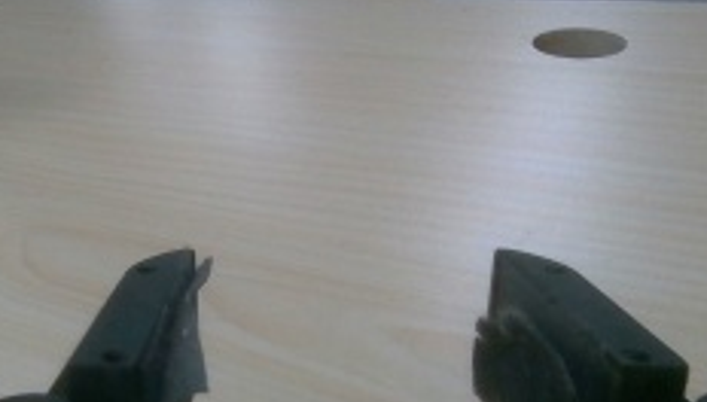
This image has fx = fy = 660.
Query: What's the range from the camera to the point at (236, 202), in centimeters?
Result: about 27.1 centimeters
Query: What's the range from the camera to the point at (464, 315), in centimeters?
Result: about 20.9 centimeters
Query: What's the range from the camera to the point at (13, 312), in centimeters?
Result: about 21.7 centimeters
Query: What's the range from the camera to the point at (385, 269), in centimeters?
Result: about 22.9 centimeters
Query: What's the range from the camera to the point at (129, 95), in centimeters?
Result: about 37.4 centimeters
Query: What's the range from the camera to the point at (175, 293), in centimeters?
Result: about 8.4 centimeters
